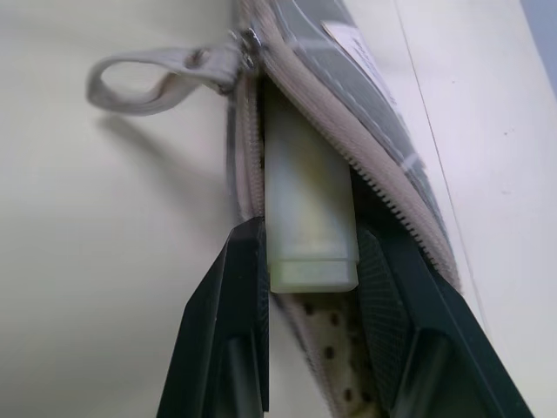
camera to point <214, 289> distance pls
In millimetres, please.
Approximately 67 mm.

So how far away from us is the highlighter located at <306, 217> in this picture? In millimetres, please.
Approximately 85 mm.

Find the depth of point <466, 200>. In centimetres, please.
Approximately 26.6 cm.

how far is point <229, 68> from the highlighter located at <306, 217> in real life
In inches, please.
Approximately 1.7 in.

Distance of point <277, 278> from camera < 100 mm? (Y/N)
Y.

